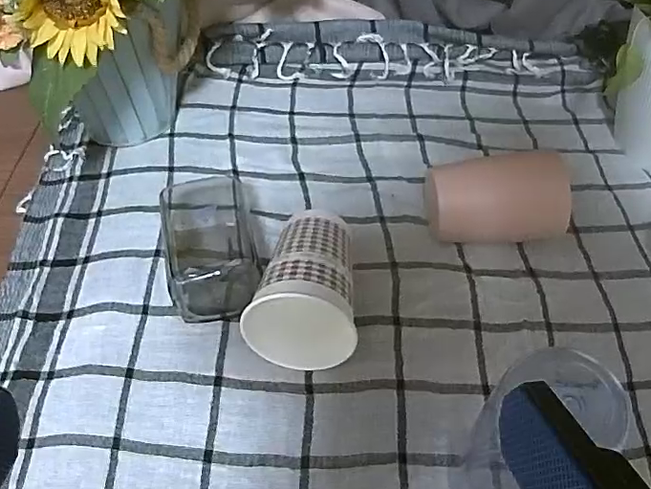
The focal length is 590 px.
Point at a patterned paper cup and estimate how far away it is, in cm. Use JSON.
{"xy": [305, 294], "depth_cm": 34.1}
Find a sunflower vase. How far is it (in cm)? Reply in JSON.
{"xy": [128, 88], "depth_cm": 51.6}
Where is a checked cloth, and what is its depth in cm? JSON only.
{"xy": [267, 480], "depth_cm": 32.8}
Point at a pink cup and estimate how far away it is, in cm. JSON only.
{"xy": [501, 198], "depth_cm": 41.5}
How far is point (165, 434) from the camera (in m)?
0.353
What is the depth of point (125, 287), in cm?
43.9
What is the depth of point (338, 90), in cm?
61.8
